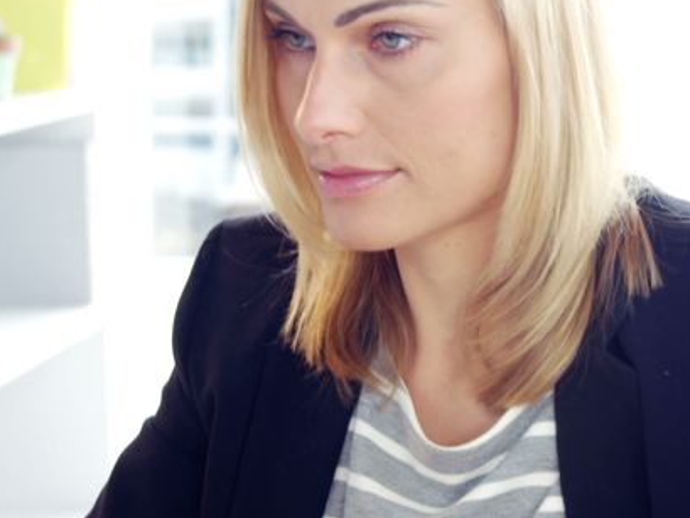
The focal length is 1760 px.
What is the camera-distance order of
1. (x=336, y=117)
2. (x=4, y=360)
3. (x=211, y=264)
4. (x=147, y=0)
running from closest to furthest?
1. (x=336, y=117)
2. (x=211, y=264)
3. (x=4, y=360)
4. (x=147, y=0)

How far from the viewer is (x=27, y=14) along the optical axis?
270cm

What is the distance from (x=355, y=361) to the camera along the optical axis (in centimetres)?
132

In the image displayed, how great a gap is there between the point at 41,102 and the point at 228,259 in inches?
48.8

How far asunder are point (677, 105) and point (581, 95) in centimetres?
287

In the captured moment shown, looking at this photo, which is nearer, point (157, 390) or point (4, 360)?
point (4, 360)

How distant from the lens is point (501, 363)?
1252mm

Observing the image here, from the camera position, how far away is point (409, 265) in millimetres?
1351

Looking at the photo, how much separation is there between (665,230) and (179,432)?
1.31 feet

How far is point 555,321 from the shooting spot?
1.25 metres

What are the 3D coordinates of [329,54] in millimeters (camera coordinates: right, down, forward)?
(-10, -138, 1202)

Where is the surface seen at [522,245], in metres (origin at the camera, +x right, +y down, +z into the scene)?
(0.13, -0.01, 1.27)

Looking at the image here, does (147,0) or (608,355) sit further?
(147,0)

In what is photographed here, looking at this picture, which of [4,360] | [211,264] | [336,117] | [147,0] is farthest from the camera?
[147,0]

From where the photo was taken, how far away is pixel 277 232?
4.82ft

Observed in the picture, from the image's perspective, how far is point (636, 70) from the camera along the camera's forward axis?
1364mm

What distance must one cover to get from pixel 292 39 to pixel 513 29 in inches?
6.5

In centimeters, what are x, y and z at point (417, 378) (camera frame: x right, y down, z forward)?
(5, 9, 134)

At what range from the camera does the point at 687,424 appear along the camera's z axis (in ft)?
3.86

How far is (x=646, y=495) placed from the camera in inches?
46.5

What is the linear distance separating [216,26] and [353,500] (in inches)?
125

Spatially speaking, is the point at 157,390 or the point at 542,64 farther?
the point at 157,390

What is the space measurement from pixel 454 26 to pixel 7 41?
146 cm
